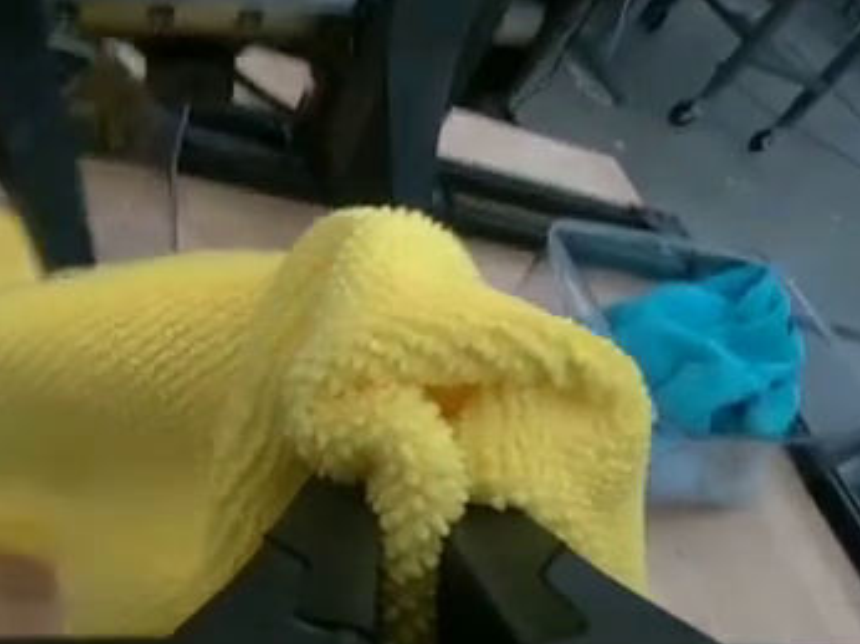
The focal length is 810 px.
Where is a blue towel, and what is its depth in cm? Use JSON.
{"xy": [707, 334], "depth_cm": 51.1}
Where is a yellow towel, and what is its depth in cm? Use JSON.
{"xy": [83, 421], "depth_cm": 10.6}
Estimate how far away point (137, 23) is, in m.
0.178
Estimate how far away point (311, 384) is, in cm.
7.9
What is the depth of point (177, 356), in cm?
10.0
